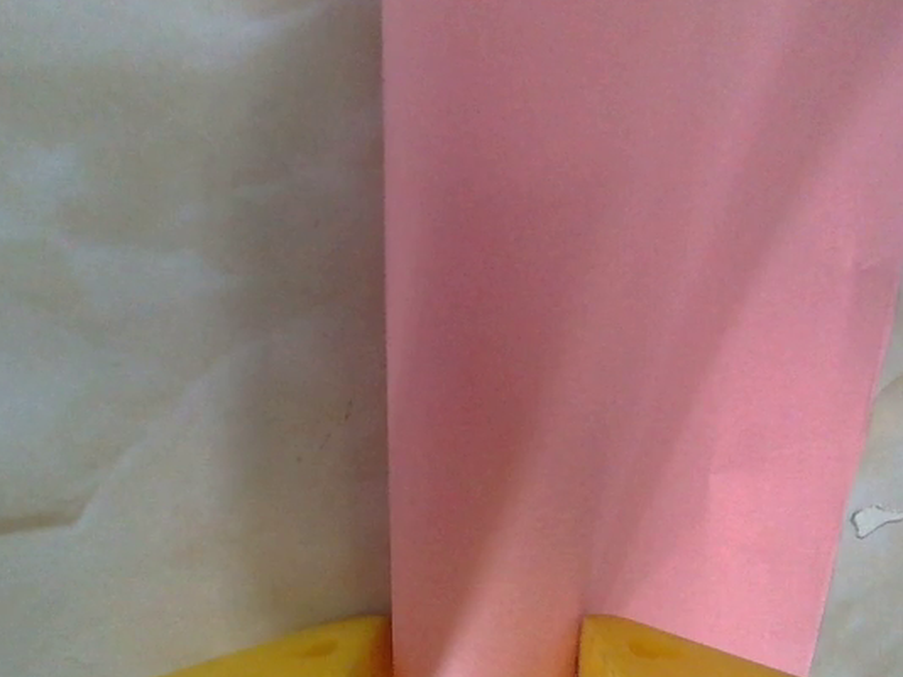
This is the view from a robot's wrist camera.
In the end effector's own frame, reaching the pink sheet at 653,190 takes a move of 1 in to the right, 2 in up and 1 in forward.
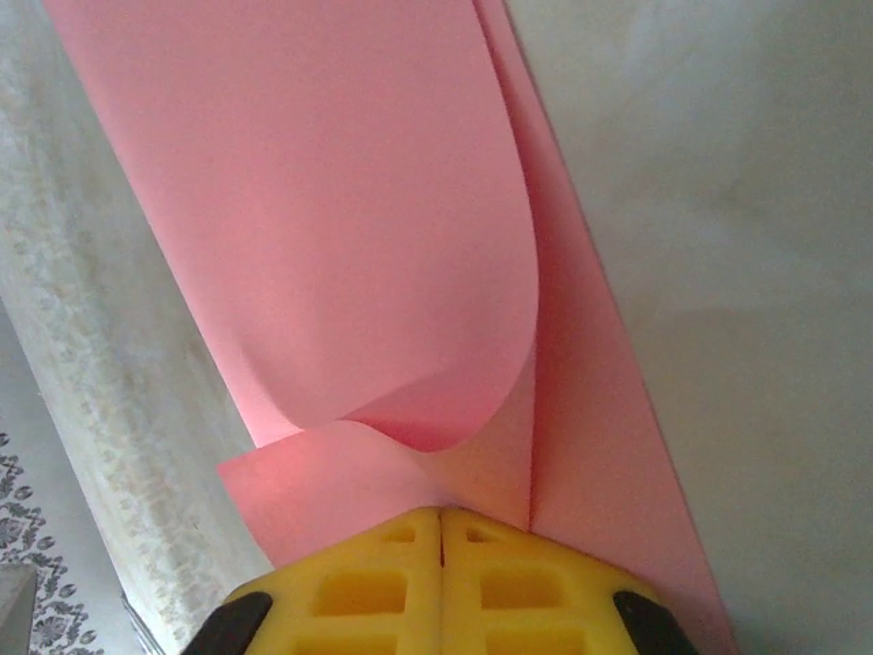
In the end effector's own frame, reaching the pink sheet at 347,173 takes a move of 1 in to the left, 2 in up and 1 in forward.
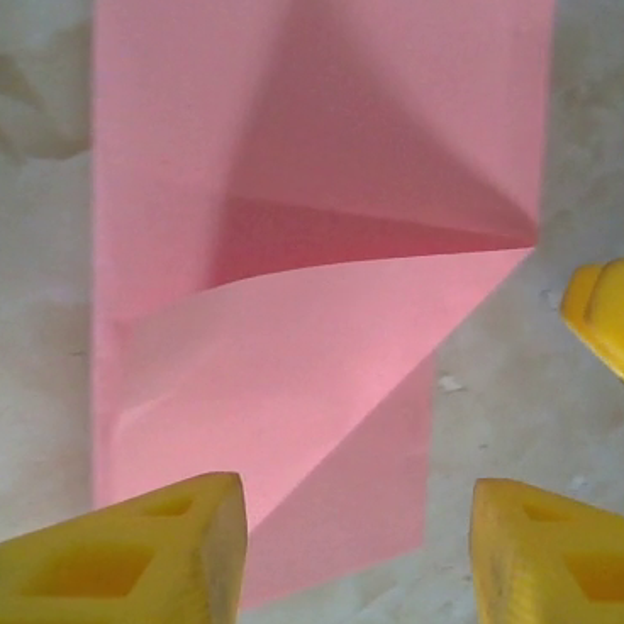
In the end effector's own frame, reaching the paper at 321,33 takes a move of 0 in to the left, 2 in up and 4 in forward.
